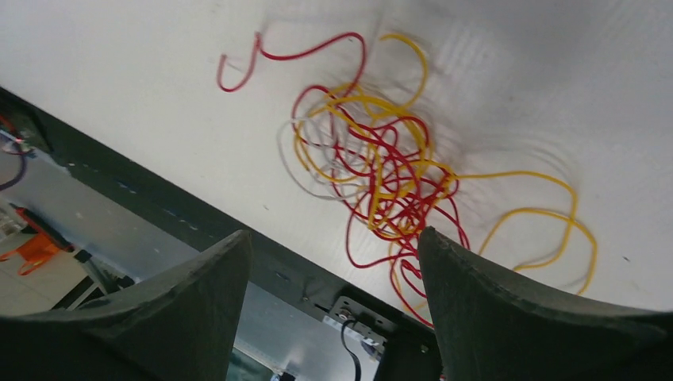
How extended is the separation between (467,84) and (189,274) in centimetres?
14.2

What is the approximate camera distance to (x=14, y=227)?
81.8cm

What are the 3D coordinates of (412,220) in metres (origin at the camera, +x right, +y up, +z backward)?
(0.050, -0.018, -0.230)

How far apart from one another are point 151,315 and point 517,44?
0.159 metres

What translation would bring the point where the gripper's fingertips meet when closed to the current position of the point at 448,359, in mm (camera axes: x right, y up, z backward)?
(37, -36, 39)

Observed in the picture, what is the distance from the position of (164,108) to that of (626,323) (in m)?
0.305

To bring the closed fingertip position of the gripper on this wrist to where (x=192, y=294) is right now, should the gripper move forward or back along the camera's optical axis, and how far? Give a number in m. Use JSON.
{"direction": "back", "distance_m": 0.061}

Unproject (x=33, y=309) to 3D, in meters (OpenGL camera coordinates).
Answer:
(-1.993, -0.764, -2.231)

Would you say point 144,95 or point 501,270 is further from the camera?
point 144,95

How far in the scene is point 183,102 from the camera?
10.25 inches

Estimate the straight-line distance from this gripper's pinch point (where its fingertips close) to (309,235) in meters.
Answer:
0.164

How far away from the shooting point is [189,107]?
0.856ft

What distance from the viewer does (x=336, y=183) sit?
0.810 ft

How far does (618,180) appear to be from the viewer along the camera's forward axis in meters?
0.160

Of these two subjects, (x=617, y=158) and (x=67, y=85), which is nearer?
(x=617, y=158)

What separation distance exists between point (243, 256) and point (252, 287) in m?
0.354

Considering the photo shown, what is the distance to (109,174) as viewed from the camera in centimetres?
41.4

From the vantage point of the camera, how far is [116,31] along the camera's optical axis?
239 mm

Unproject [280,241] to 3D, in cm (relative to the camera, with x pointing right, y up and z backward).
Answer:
(-5.6, -4.8, -34.1)

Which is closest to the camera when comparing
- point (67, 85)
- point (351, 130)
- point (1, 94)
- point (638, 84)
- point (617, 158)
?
point (638, 84)

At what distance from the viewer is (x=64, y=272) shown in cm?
239.6

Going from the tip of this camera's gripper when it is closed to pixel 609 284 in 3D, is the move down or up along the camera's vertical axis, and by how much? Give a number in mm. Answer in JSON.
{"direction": "down", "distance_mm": 36}

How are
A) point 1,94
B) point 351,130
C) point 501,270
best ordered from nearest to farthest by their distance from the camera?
point 501,270, point 351,130, point 1,94

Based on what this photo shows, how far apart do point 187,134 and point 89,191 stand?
1.038 feet

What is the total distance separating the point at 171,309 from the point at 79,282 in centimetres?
299.7

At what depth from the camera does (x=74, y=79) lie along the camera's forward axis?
30.6 centimetres

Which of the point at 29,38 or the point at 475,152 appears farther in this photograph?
the point at 29,38
